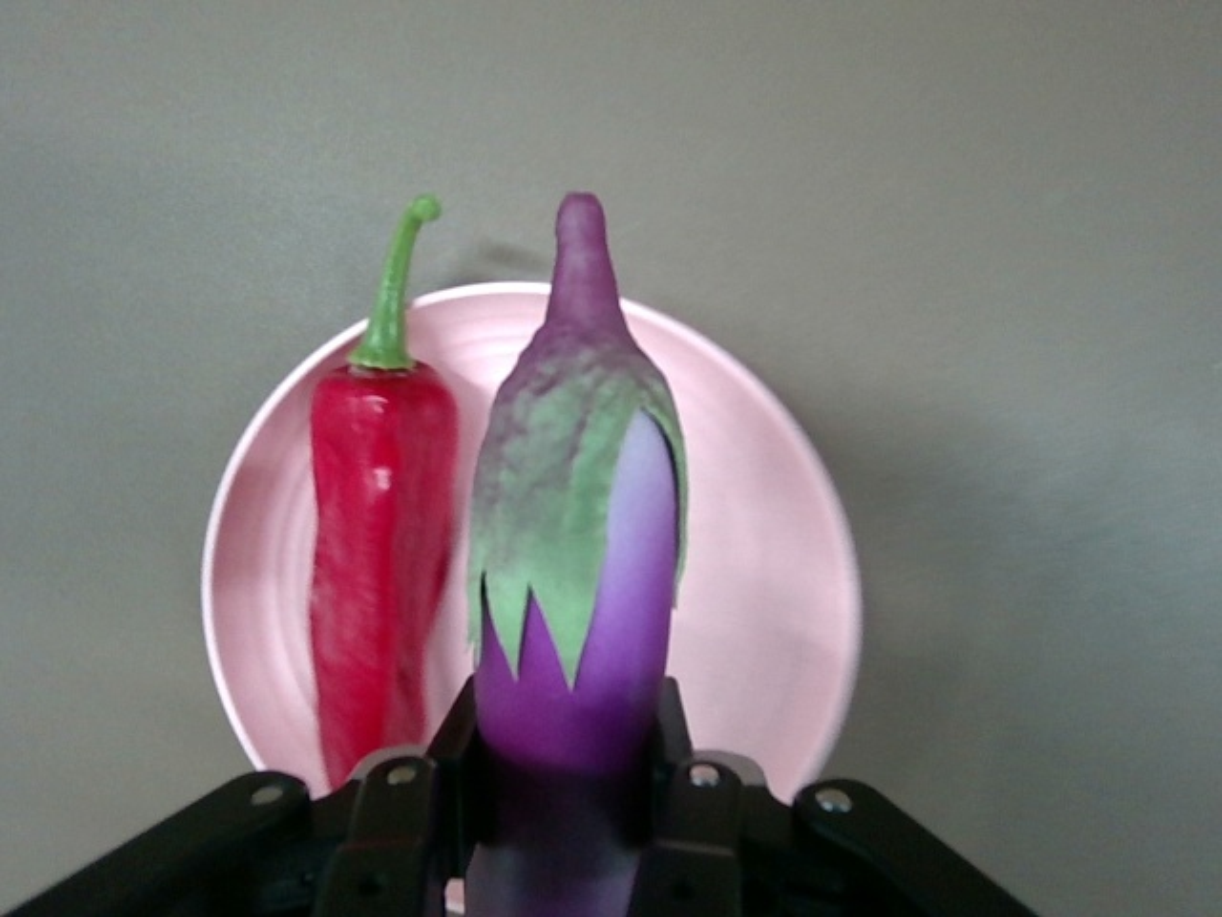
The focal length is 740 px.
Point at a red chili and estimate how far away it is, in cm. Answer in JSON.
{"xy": [379, 554], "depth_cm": 19.7}
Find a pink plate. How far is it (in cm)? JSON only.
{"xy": [764, 574], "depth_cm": 23.2}
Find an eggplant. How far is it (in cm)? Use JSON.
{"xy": [583, 554], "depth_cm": 10.3}
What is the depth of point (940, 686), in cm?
24.3
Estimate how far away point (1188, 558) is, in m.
0.233
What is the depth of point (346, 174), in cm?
23.6
